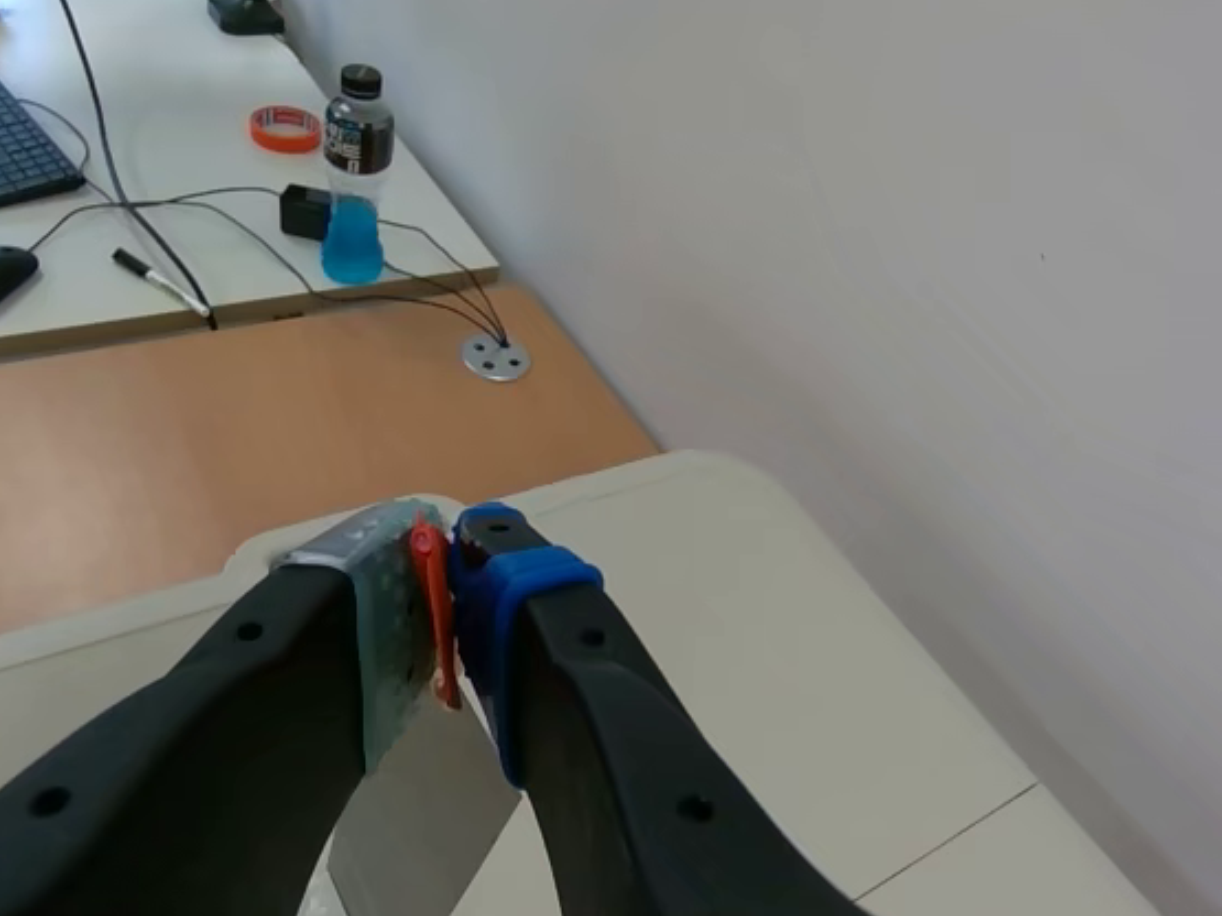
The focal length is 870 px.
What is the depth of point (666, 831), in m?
0.063
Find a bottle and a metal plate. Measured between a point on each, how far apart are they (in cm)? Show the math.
Bottle: pixel (357, 146), depth ≈ 84.3 cm
Metal plate: pixel (489, 360), depth ≈ 93.4 cm
Gap in the image plane ≈ 23.2 cm
Depth gap = 93.4 - 84.3 = 9.1 cm
Straight-line distance = sqrt(gap in the image plane^2 + depth gap^2) = sqrt(23.2^2 + 9.1^2) = 24.9 cm
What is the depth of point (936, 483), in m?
0.623
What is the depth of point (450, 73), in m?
1.053
